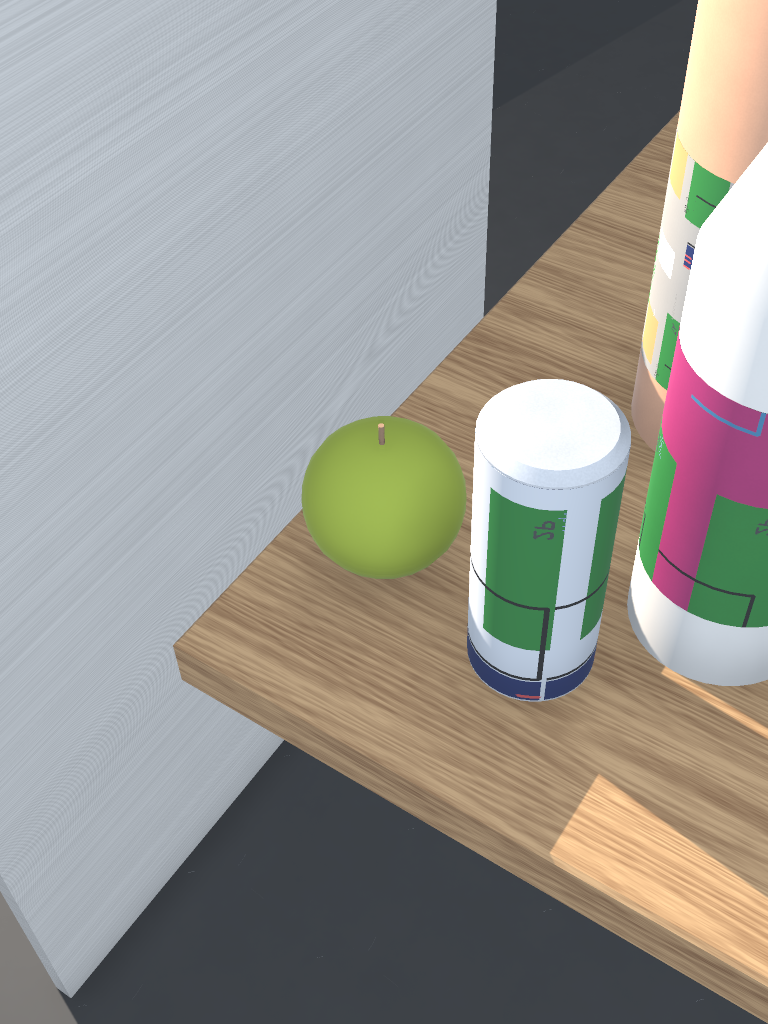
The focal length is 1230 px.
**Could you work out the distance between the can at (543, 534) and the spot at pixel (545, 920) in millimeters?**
940

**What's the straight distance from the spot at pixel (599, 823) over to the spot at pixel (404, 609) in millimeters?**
126

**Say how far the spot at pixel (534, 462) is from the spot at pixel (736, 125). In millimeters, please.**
161

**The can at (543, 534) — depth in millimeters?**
421

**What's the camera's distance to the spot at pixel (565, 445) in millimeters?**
411

